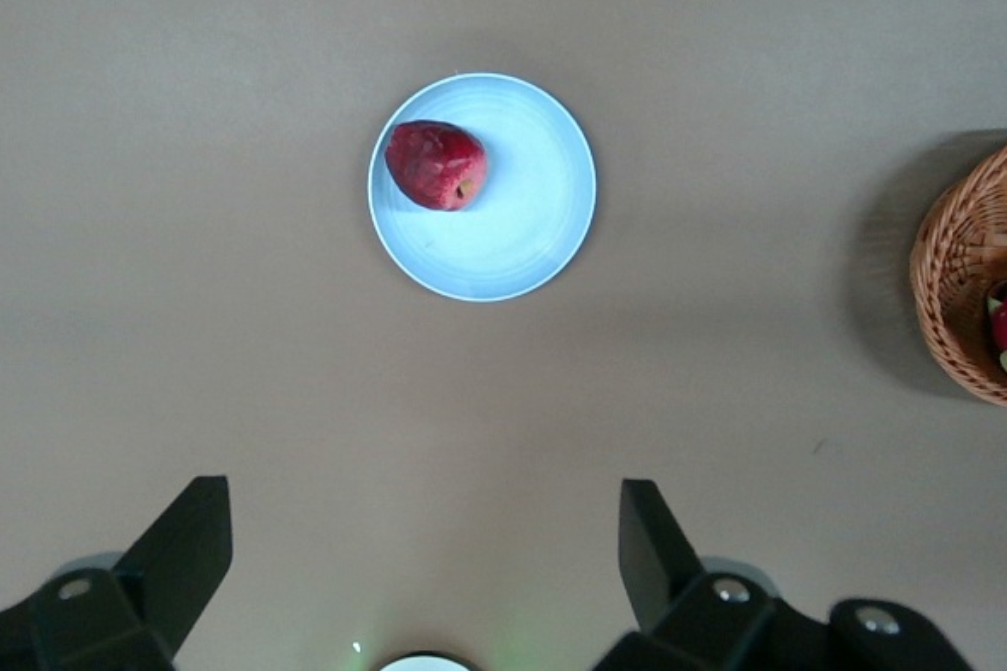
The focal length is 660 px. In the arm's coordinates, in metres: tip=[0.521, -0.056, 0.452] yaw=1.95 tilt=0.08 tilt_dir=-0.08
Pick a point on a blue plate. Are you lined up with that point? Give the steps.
Blue plate: at (492, 251)
Going straight down, the gripper lands at: (473, 257)
Offset right in the picture ≈ 0.018 m
Offset up in the picture ≈ 0.005 m
Picture right, in the arm's axes = (cos(yaw), sin(yaw)) = (cos(1.95), sin(1.95)) = (-0.370, 0.929)
Picture up, in the arm's axes = (-sin(yaw), cos(yaw)) = (-0.929, -0.370)
Move = offset right × picture right + offset up × picture up = 0.018 × (-0.370, 0.929) + 0.005 × (-0.929, -0.370) = (-0.011, 0.015) m
Goal = tip + move = (0.521, -0.056) + (-0.011, 0.015) = (0.510, -0.041) m
Distance to move = √((-0.011)² + 0.015²) = 0.019 m
Lined up (within 0.02 m)? 0.019 < 0.02, so yes
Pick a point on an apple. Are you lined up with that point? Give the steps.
Apple: at (436, 159)
Going straight down, the gripper lands at: (473, 257)
Offset right in the picture ≈ -0.026 m
Offset up in the picture ≈ 0.089 m
Picture right, in the arm's axes = (cos(yaw), sin(yaw)) = (cos(1.95), sin(1.95)) = (-0.370, 0.929)
Picture up, in the arm's axes = (-sin(yaw), cos(yaw)) = (-0.929, -0.370)
Move = offset right × picture right + offset up × picture up = -0.026 × (-0.370, 0.929) + 0.089 × (-0.929, -0.370) = (-0.073, -0.057) m
Goal = tip + move = (0.521, -0.056) + (-0.073, -0.057) = (0.448, -0.113) m
Distance to move = √((-0.073)² + (-0.057)²) = 0.093 m
Lined up (within 0.02 m)? 0.093 ≥ 0.02, so no
